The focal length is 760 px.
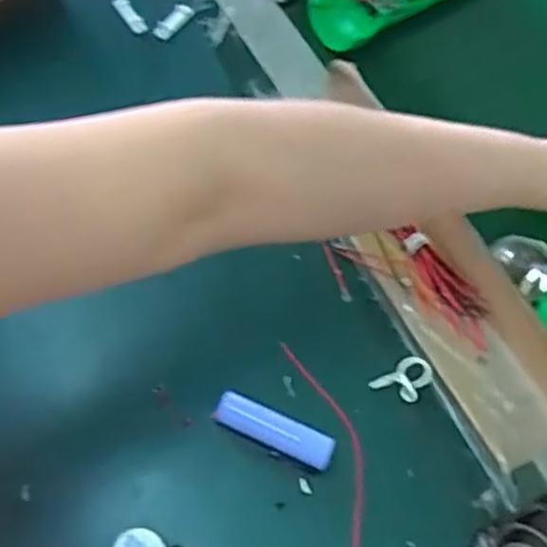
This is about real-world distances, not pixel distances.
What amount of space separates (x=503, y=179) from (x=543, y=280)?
117mm

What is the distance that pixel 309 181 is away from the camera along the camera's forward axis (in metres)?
0.350

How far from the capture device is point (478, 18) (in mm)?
886

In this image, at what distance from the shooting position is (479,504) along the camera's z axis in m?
0.440

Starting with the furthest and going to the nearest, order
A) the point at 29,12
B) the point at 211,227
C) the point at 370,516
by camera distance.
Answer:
the point at 29,12 > the point at 370,516 > the point at 211,227

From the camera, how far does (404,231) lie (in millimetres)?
494

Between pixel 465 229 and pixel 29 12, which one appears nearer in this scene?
pixel 465 229

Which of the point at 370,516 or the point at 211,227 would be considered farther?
the point at 370,516

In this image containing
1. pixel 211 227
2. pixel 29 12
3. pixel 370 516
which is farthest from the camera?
pixel 29 12

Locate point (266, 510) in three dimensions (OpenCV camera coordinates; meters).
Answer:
(-0.004, 0.129, 0.431)

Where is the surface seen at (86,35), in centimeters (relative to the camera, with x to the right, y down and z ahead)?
(-15.4, -19.6, 60.8)

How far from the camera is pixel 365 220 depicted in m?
0.389

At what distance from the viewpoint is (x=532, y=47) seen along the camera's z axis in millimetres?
892

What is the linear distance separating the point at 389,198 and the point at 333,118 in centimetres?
5.1

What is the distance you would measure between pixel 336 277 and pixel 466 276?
8.0 centimetres

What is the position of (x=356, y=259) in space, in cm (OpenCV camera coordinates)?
(5.3, -1.0, 50.1)

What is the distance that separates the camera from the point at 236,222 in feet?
1.133

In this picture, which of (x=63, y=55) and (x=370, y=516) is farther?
(x=63, y=55)

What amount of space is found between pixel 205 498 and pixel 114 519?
51mm

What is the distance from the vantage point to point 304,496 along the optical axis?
0.436 m

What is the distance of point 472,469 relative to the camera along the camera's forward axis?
448 millimetres

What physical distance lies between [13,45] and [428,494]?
442 mm

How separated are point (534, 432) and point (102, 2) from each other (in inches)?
17.48
